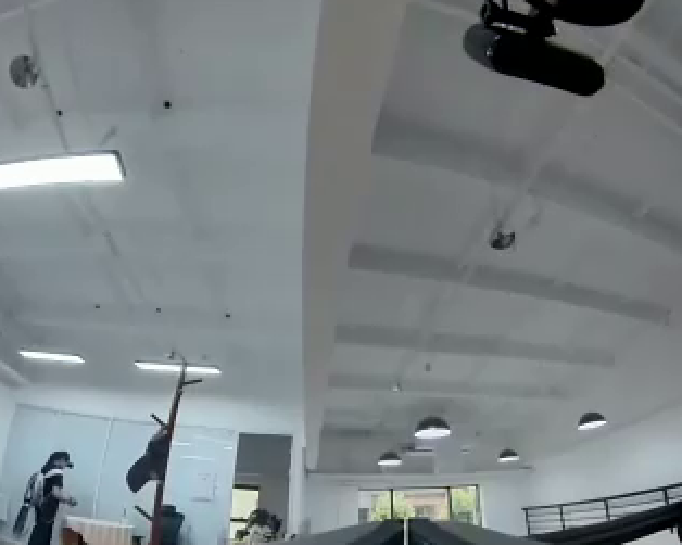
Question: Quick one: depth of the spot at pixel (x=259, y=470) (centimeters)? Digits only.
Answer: 433.8

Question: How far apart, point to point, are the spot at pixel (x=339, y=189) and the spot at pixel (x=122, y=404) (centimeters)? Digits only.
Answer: 511.8

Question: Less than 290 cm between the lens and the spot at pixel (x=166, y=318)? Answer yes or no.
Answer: No

